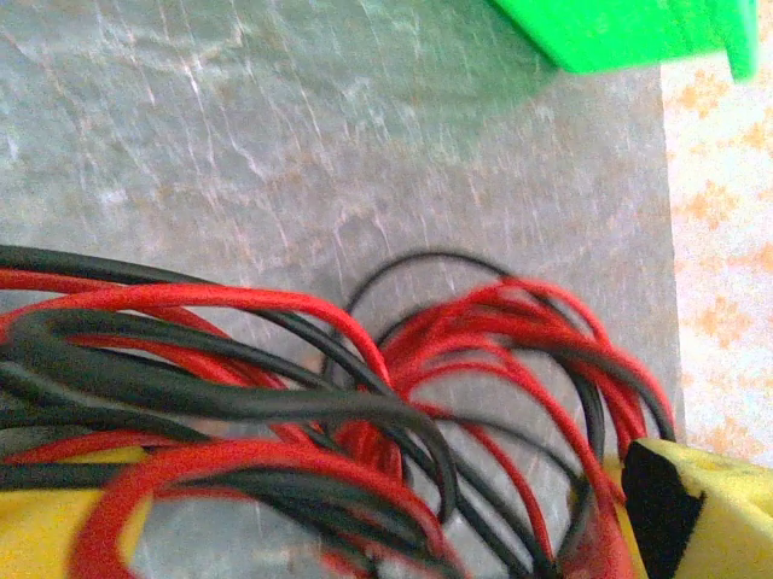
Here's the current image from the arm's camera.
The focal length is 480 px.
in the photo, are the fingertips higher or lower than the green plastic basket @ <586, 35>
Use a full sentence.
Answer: In the photo, the fingertips appear lower than the green plastic basket @ <586, 35>.
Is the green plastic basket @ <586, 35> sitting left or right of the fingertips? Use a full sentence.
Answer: Horizontally, the green plastic basket @ <586, 35> is offset from the gripper to the right.
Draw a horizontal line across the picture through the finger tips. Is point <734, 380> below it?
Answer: No.
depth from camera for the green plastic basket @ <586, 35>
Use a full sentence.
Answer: The distance between the camera and the green plastic basket @ <586, 35> comes out to 9.5 in.
